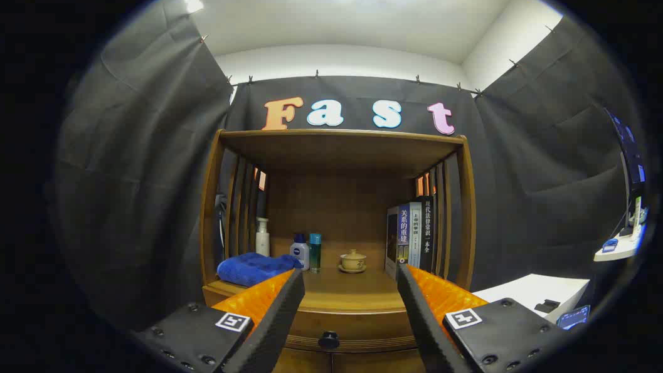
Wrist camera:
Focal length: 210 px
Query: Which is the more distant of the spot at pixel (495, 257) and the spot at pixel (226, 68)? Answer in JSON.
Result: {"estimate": "spot at pixel (226, 68)"}
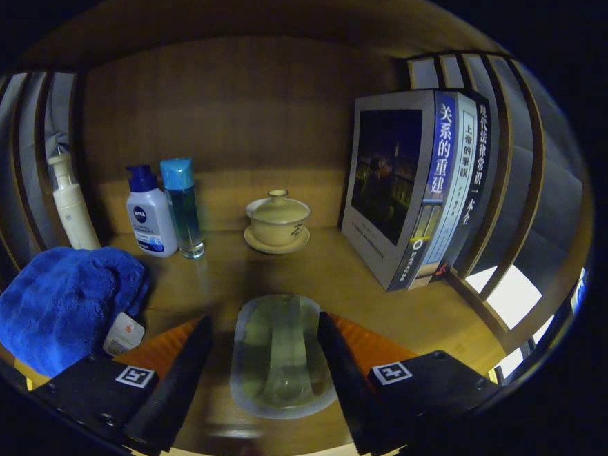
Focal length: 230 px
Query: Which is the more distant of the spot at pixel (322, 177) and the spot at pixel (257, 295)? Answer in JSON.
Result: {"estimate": "spot at pixel (322, 177)"}
